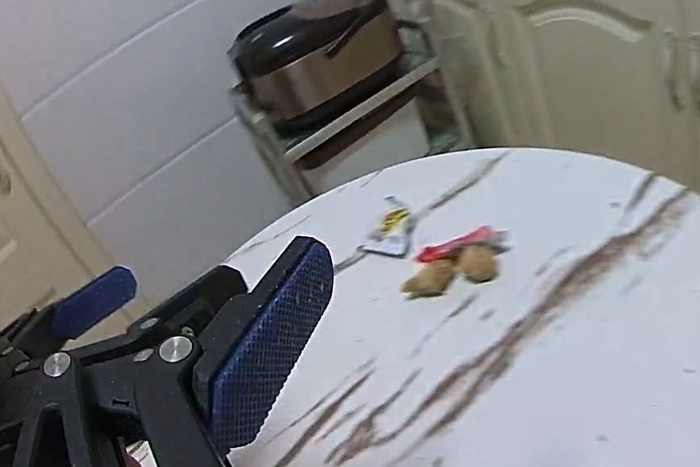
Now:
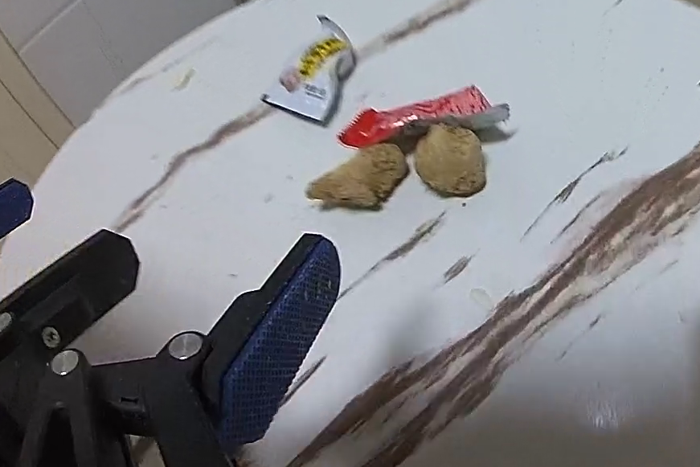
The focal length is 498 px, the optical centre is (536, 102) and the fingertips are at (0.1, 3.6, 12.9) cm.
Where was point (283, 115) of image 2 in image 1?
[375, 255]
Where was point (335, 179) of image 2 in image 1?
[415, 280]
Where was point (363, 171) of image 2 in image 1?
[431, 274]
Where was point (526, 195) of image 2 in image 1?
[519, 276]
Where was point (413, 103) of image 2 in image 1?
[453, 239]
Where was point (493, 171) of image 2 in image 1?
[502, 267]
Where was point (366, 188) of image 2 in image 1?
[434, 282]
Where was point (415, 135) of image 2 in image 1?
[457, 253]
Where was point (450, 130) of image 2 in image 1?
[476, 247]
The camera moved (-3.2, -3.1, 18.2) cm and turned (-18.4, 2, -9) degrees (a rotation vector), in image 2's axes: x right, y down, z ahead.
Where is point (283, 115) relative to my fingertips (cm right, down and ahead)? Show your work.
Same point in image 1: (375, 255)
Lens distortion: significant, but it mostly cancels in the depth
Corrected for the turn = (375, 255) rotated by (18.4, -2, 9) degrees = (353, 65)
Shift in x = 353 - 283 = 70 px
Pixels from centre = 353 - 536 = -183 px
Depth = (focal length * move right - pixels from centre * move ahead) / shift = (498 * (-3.2) - (-183) * 18.2) / 70 = (-1593.6 - (-3330.6)) / 70 = 1737 / 70 = 24.8 cm
Right of the camera ~ -13.9 cm
Down from the camera ~ 0.7 cm
Offset = (right, down, depth) - fingertips = (-13.9, 0.7, 24.8) - (0.1, 3.6, 12.9) = (-14.0, -2.9, 11.9) cm
Would the fingertips close on that exact spot? no
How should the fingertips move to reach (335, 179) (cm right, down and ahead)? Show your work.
Same point in image 1: (415, 280)
Lens distortion: too large to triangulate
Estimated depth ~ 18.7 cm
Right of the camera ~ -8.1 cm
Down from the camera ~ 3.1 cm
Offset = (right, down, depth) - fingertips = (-8.1, 3.1, 18.7) - (0.1, 3.6, 12.9) = (-8.2, -0.5, 5.8) cm
Would the fingertips close on that exact spot? no
